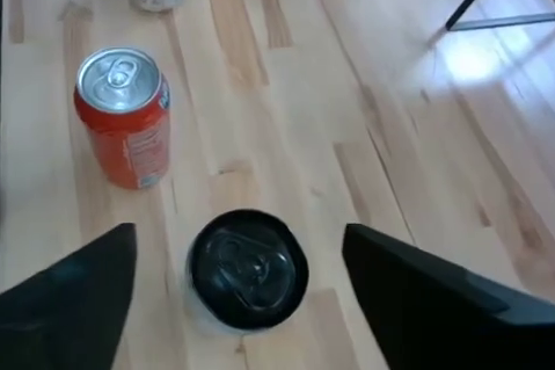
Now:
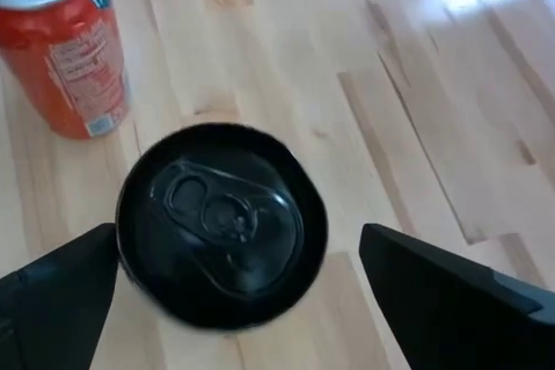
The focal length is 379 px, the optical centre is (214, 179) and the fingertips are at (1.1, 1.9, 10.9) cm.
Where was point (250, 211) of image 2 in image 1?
[264, 262]
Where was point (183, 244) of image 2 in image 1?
[225, 278]
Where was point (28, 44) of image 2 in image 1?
[114, 133]
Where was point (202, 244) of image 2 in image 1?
[236, 279]
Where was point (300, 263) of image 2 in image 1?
[293, 294]
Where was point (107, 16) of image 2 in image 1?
[166, 113]
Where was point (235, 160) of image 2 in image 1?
[260, 231]
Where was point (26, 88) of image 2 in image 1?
[101, 155]
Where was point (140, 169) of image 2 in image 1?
[202, 234]
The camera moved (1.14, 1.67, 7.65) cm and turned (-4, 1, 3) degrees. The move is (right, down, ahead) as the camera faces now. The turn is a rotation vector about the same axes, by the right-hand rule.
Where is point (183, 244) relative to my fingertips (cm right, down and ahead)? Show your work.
Match in image 1: (225, 278)
Lens distortion: small
Without the rotation = (225, 278) rotated by (4, -1, -3) degrees = (223, 250)
Parallax in x = 223 − 183 = 40 px
Pixels from centre = 223 − 214 = 9 px
Depth = (focal length × move right − pixels from centre × move ahead) ÷ parallax = (379 × 1.14 − 9 × 7.65) ÷ 40 = (432.06 − 68.85) ÷ 40 = 363.21 ÷ 40 = 9.1 cm
Right of the camera = (x − centre x) × depth ÷ focal length = (183 − 214) × 9.1 ÷ 379 = -0.7 cm
Down from the camera = (y − centre y) × depth ÷ focal length = (244 − 179) × 9.1 ÷ 379 = 1.6 cm
From the fingertips = (right, down, depth) − fingertips = (-0.7, 1.6, 9.1) − (1.1, 1.9, 10.9) = (-1.8, -0.3, -1.8) cm
Would the fingertips close on that exact spot? yes
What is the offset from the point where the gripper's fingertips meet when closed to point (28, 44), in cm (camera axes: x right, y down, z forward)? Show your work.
Match in image 1: (114, 133)
Lens distortion: small
Without the rotation = (114, 133) rotated by (4, -1, -3) degrees = (103, 111)
Parallax in x = 103 − 28 = 75 px
Pixels from centre = 103 − 214 = -111 px
Depth = (focal length × move right − pixels from centre × move ahead) ÷ parallax = (379 × 1.14 − (-111) × 7.65) ÷ 75 = (432.06 − (-849.15)) ÷ 75 = 1281.21 ÷ 75 = 17.1 cm
Right of the camera = (x − centre x) × depth ÷ focal length = (28 − 214) × 17.1 ÷ 379 = -8.4 cm
Down from the camera = (y − centre y) × depth ÷ focal length = (44 − 179) × 17.1 ÷ 379 = -6.1 cm
From the fingertips = (right, down, depth) − fingertips = (-8.4, -6.1, 17.1) − (1.1, 1.9, 10.9) = (-9.5, -8.0, 6.2) cm
Would the fingertips close on that exact spot? no
